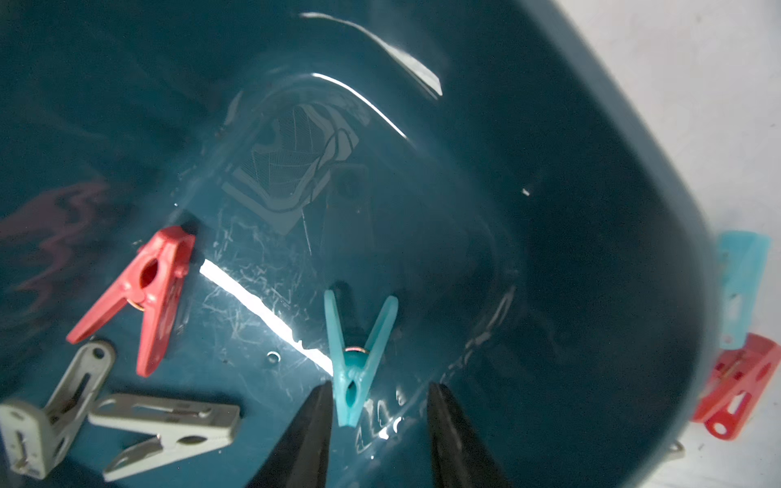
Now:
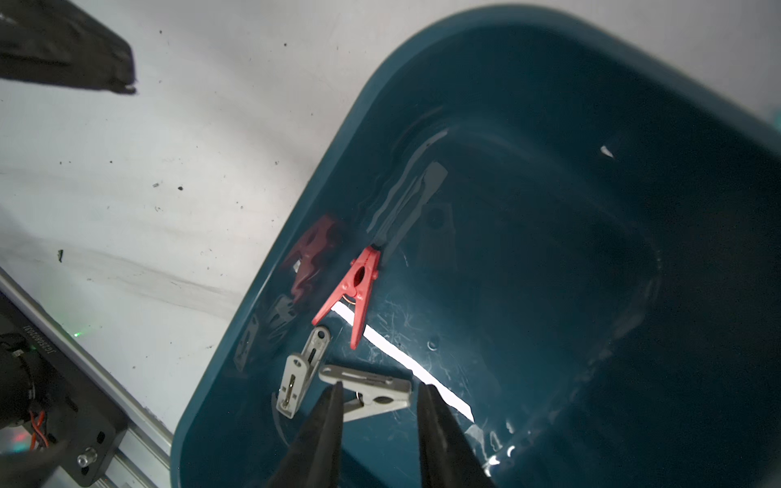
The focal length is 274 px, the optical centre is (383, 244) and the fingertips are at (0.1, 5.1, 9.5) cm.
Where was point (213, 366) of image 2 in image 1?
out of view
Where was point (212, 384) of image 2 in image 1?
out of view
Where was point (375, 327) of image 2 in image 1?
[190, 339]
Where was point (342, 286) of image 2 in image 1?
[123, 285]
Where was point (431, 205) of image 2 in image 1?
[273, 176]
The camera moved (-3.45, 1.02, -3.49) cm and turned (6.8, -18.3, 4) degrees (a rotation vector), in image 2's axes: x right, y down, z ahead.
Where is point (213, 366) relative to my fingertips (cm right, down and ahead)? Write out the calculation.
Match in image 1: out of view, so can't triangulate
Depth by eye ≈ 12.0 cm
Right of the camera ≈ -7.4 cm
Down from the camera ≈ 5.0 cm
From the fingertips = (right, down, depth) - fingertips = (-7.4, 5.0, 12.0) - (0.1, 5.1, 9.5) = (-7.5, -0.1, 2.5) cm
If I closed now, would that point be between the fingertips? no
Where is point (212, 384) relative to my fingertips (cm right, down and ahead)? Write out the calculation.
Match in image 1: out of view, so can't triangulate
Depth by eye ≈ 12.1 cm
Right of the camera ≈ -7.5 cm
Down from the camera ≈ 5.8 cm
From the fingertips = (right, down, depth) - fingertips = (-7.5, 5.8, 12.1) - (0.1, 5.1, 9.5) = (-7.6, 0.7, 2.6) cm
If I closed now, would that point be between the fingertips? no
